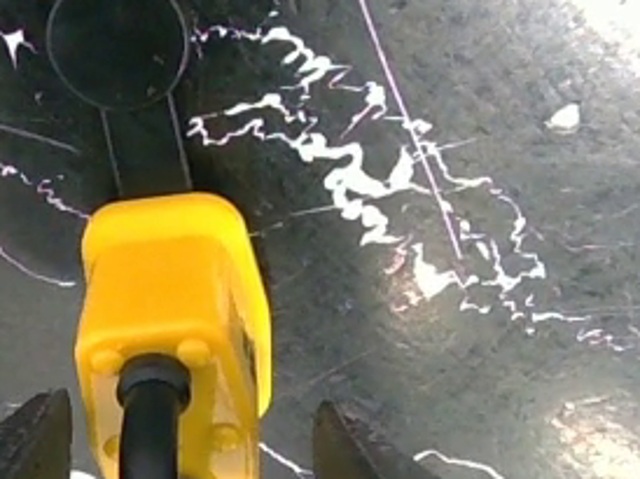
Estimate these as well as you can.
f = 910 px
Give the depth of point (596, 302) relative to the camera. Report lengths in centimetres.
approximately 18 centimetres
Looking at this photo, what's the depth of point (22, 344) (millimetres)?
approximately 174 millimetres
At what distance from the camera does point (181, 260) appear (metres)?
approximately 0.14 metres
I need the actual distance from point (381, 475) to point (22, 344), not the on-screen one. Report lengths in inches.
approximately 4 inches
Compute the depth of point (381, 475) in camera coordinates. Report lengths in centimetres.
approximately 10 centimetres
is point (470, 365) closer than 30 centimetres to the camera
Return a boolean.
true
